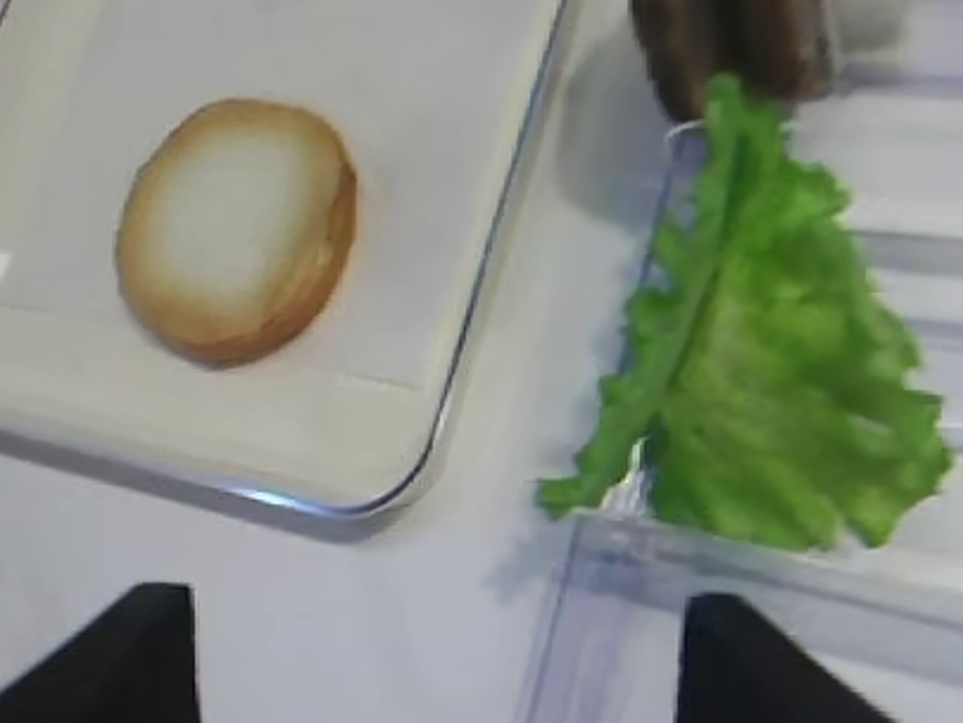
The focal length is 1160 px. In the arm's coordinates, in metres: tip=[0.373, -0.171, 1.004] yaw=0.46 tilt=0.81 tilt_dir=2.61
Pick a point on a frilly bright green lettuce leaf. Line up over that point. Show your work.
Frilly bright green lettuce leaf: pixel (769, 350)
Going straight down, the gripper lands at: (845, 699)
Offset right in the picture ≈ 0.003 m
Offset up in the picture ≈ 0.072 m
Picture right, in the arm's axes = (cos(yaw), sin(yaw)) = (cos(0.46), sin(0.46)) = (0.896, 0.444)
Picture up, in the arm's axes = (-sin(yaw), cos(yaw)) = (-0.444, 0.896)
Move = offset right × picture right + offset up × picture up = 0.003 × (0.896, 0.444) + 0.072 × (-0.444, 0.896) = (-0.029, 0.066) m
Goal = tip + move = (0.373, -0.171) + (-0.029, 0.066) = (0.344, -0.105) m
Distance to move = √((-0.029)² + 0.066²) = 0.072 m
Lined up to begin with (within 0.02 m)? 0.072 ≥ 0.02, so no
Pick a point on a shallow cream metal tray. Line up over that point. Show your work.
Shallow cream metal tray: pixel (46, 410)
Going straight down, the gripper lands at: (845, 699)
Offset right in the picture ≈ -0.277 m
Offset up in the picture ≈ 0.106 m
Picture right, in the arm's axes = (cos(yaw), sin(yaw)) = (cos(0.46), sin(0.46)) = (0.896, 0.444)
Picture up, in the arm's axes = (-sin(yaw), cos(yaw)) = (-0.444, 0.896)
Move = offset right × picture right + offset up × picture up = -0.277 × (0.896, 0.444) + 0.106 × (-0.444, 0.896) = (-0.295, -0.028) m
Goal = tip + move = (0.373, -0.171) + (-0.295, -0.028) = (0.078, -0.199) m
Distance to move = √((-0.295)² + (-0.028)²) = 0.296 m
Lined up to begin with (within 0.02 m)? 0.296 ≥ 0.02, so no
